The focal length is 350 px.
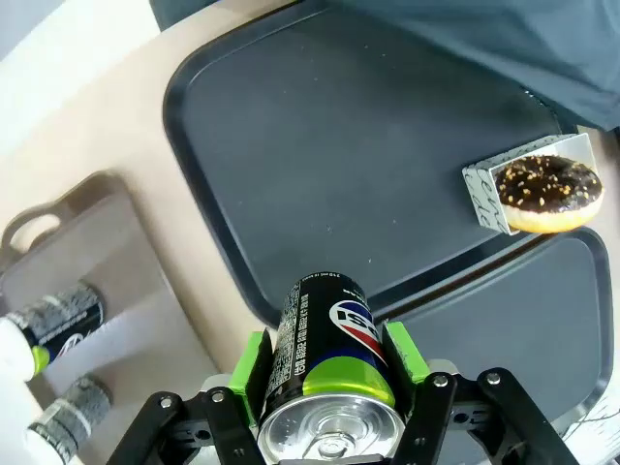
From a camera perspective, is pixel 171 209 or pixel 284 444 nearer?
pixel 284 444

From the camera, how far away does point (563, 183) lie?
192mm

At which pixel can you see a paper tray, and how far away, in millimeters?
(491, 201), 243 millimeters

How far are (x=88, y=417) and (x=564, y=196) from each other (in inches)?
17.76

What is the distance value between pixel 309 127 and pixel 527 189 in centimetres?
17.2

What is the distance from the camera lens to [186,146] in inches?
10.77

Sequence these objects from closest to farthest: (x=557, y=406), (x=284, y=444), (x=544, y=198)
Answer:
(x=284, y=444), (x=544, y=198), (x=557, y=406)

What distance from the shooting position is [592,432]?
518 mm

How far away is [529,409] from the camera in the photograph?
0.264 ft

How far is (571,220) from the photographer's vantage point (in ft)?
0.611

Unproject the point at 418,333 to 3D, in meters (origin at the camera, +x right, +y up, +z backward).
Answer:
(0.093, -0.077, -0.307)

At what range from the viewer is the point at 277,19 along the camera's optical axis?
24.8 cm

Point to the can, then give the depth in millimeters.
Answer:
(325, 333), 126 millimeters

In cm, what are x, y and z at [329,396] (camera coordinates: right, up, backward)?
(0.4, -4.3, -9.6)

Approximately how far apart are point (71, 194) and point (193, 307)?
16.1 centimetres

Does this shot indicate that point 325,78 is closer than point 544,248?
Yes

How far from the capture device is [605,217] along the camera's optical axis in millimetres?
282

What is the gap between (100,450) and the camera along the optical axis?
352 mm

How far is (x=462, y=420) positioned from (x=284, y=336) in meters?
0.076
